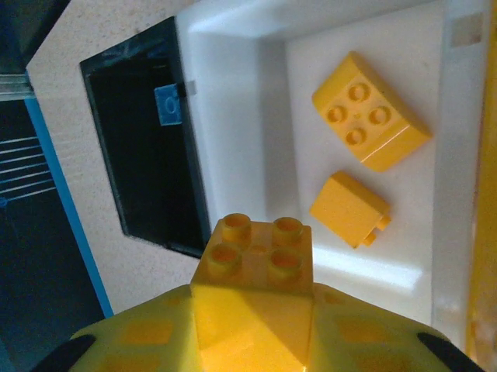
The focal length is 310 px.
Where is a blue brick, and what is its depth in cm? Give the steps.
Location: (168, 105)
Opposite edges: (164, 85), (172, 125)
Apparent size = sqrt((172 - 164)**2 + (125 - 85)**2) = 41 px
Real size ~ 3.2 cm
Distance = focal length * real size / apparent size = 310 * 3.2 / 41 = 24.2 cm
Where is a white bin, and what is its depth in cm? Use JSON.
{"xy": [248, 93], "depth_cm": 17.5}
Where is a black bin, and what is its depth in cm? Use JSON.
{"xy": [148, 178], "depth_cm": 26.4}
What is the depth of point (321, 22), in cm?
15.5
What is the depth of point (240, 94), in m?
0.169
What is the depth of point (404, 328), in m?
0.064
